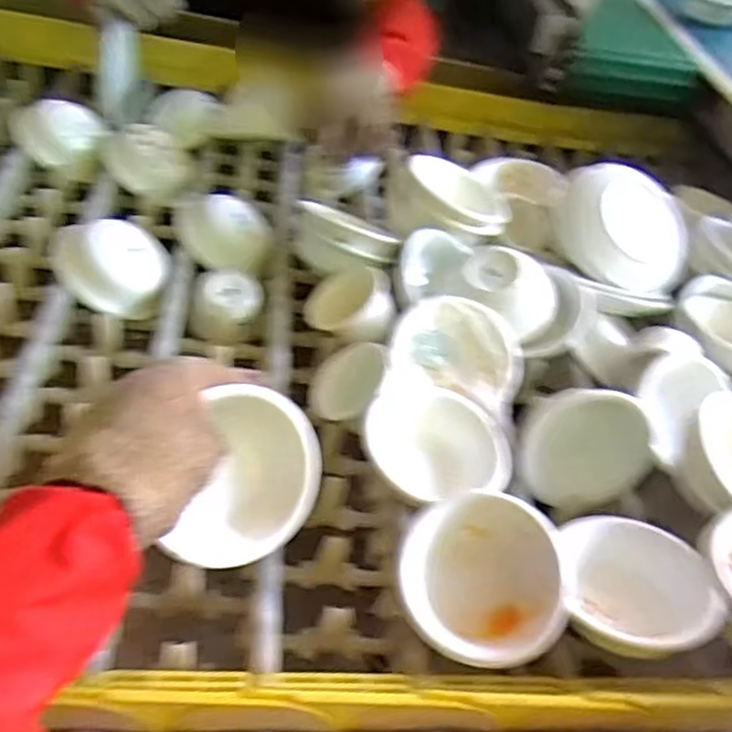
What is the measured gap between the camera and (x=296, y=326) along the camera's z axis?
682 mm

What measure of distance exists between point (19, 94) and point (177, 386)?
710mm

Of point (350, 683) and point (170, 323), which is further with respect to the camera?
point (170, 323)

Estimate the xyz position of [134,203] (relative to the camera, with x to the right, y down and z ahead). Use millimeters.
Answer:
(-270, -190, 789)

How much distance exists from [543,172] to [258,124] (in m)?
0.375

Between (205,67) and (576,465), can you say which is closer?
(576,465)

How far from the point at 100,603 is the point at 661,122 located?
1.063m

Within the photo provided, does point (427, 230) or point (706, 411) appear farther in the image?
point (427, 230)

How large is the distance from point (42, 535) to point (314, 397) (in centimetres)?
30.4

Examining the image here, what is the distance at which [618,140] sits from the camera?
3.572 feet

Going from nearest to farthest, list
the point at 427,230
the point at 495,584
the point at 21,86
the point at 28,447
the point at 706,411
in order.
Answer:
the point at 495,584
the point at 28,447
the point at 706,411
the point at 427,230
the point at 21,86

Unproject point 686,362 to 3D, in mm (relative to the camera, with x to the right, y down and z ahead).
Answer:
(298, -3, 630)

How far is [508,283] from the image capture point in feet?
2.133

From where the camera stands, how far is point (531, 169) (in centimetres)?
88.5

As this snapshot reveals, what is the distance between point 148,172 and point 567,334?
20.04 inches

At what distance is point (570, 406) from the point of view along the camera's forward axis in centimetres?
55.9

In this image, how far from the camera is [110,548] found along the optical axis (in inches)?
12.79

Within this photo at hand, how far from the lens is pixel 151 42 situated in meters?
0.955

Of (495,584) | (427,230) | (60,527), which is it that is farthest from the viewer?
(427,230)

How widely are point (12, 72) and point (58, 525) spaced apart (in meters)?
0.842

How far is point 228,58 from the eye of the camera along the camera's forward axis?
3.265ft

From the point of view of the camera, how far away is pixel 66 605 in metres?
0.301

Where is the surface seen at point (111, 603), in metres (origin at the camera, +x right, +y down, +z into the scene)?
(-0.123, 0.115, 0.328)
